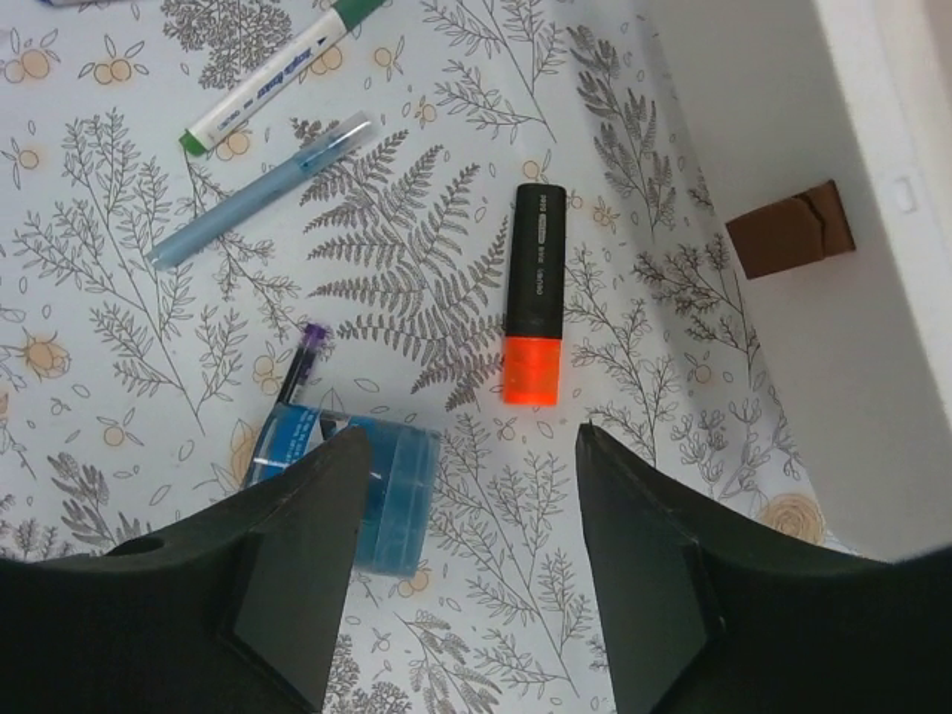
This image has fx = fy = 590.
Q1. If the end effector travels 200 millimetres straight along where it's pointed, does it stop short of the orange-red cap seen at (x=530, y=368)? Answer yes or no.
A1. no

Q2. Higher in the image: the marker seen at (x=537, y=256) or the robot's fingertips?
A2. the marker seen at (x=537, y=256)

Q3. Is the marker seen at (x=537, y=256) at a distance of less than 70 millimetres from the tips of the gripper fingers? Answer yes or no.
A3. no

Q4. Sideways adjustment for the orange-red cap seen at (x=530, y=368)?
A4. right 2.6 centimetres

